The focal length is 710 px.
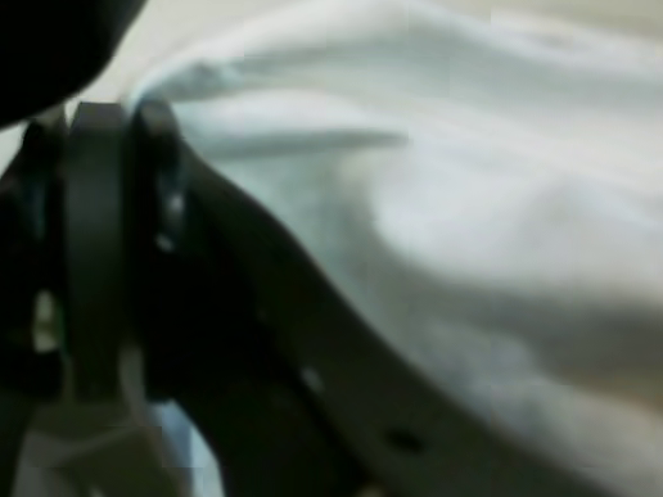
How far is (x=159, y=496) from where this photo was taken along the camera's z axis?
0.177m

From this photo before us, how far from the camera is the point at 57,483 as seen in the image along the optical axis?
0.170 meters

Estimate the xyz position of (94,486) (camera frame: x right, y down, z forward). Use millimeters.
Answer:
(-59, 60, 172)

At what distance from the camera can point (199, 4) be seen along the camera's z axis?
0.654 feet

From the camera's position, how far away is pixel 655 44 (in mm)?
248

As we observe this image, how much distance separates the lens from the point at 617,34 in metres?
0.244

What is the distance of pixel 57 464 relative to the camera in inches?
6.69

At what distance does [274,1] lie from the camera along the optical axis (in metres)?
0.207

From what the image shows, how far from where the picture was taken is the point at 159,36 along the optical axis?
0.194 metres

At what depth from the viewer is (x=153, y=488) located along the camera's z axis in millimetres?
177
